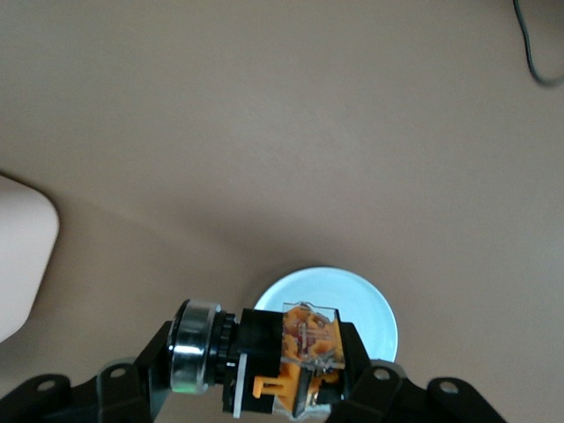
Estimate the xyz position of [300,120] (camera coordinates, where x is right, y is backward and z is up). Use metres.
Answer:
(0.020, -0.411, 0.112)

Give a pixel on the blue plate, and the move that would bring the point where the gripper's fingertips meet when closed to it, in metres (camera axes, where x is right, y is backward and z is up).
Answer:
(366, 300), offset (0.114, -0.263, -0.051)

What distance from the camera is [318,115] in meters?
0.41

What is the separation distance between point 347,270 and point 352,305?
0.144 feet

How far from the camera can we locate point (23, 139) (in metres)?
0.41

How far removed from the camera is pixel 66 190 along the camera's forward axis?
1.372 feet

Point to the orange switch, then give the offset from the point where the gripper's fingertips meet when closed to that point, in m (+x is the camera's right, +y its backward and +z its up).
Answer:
(304, 357), offset (0.018, 0.039, 0.007)

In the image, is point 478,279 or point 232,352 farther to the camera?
point 478,279

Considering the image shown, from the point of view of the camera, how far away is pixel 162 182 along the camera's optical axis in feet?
1.37

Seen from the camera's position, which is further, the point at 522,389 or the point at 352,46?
the point at 522,389

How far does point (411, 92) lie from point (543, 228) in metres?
0.24

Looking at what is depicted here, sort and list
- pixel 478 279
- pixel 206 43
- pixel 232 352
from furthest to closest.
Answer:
pixel 478 279 > pixel 206 43 > pixel 232 352

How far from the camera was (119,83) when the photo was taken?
40.7 centimetres

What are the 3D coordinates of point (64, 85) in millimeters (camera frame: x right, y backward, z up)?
(-264, -407, 154)

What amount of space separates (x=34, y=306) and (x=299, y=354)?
45.2 centimetres

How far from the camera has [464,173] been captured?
1.371 feet

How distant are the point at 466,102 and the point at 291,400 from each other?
16.24 inches

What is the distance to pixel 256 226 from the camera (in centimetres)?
42.3

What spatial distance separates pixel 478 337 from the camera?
437 mm
